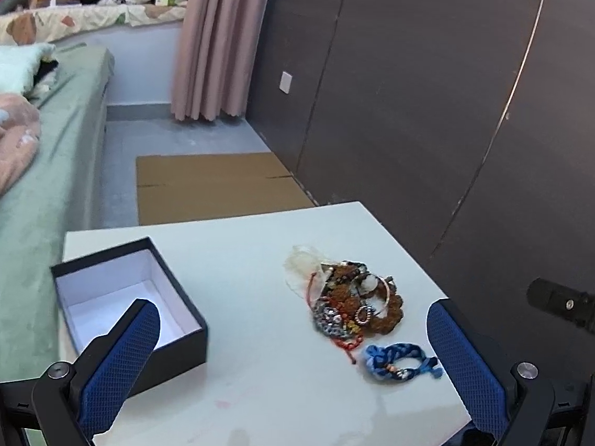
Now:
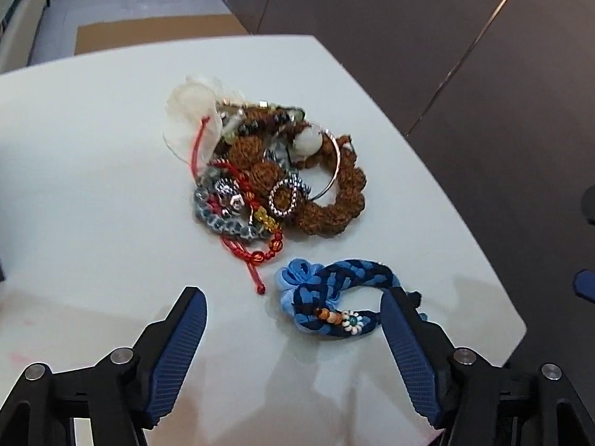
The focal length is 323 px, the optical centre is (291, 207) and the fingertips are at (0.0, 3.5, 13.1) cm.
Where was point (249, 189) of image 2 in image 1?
[344, 311]
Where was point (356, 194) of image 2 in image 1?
[398, 310]
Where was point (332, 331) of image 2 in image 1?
[393, 376]
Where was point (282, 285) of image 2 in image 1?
[366, 356]
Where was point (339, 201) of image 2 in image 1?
[389, 314]
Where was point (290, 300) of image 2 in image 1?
[371, 362]
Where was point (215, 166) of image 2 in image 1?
[322, 300]
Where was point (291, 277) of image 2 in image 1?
[370, 353]
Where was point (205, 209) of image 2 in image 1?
[321, 323]
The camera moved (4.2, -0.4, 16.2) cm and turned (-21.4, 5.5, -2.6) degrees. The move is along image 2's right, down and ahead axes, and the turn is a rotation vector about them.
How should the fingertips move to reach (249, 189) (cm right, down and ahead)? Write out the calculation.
Match in image 1: (344, 311)
Lens distortion: small
Without the rotation = (344, 311) rotated by (21.4, -5.5, 2.6) degrees = (309, 188)
Disparity in x = 309 − 249 = 60 px
Pixels from centre = 309 − 291 = 18 px
Depth = (focal length × move right − pixels from centre × move ahead) / disparity = (323 × 4.2 − 18 × 16.2) / 60 = (1356.6 − 291.6) / 60 = 1065 / 60 = 17.8 cm
Right of the camera = (x − centre x) × depth / focal length = (249 − 291) × 17.8 / 323 = -2.3 cm
Down from the camera = (y − centre y) × depth / focal length = (189 − 207) × 17.8 / 323 = -1.0 cm
Offset = (right, down, depth) − fingertips = (-2.3, -1.0, 17.8) − (0.0, 3.5, 13.1) = (-2.3, -4.5, 4.7) cm
Would the fingertips close on that exact spot? no
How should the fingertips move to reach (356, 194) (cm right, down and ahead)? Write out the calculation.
Match in image 1: (398, 310)
Lens distortion: small
Without the rotation = (398, 310) rotated by (21.4, -5.5, 2.6) degrees = (358, 189)
Disparity in y = 189 − 194 = -5 px, too small to triangulate
Depth by eye ≈ 19.9 cm
Right of the camera = (x − centre x) × depth / focal length = (356 − 291) × 19.9 / 323 = 4.0 cm
Down from the camera = (y − centre y) × depth / focal length = (194 − 207) × 19.9 / 323 = -0.8 cm
Offset = (right, down, depth) − fingertips = (4.0, -0.8, 19.9) − (0.0, 3.5, 13.1) = (4.0, -4.3, 6.8) cm
Would the fingertips close on that exact spot? no
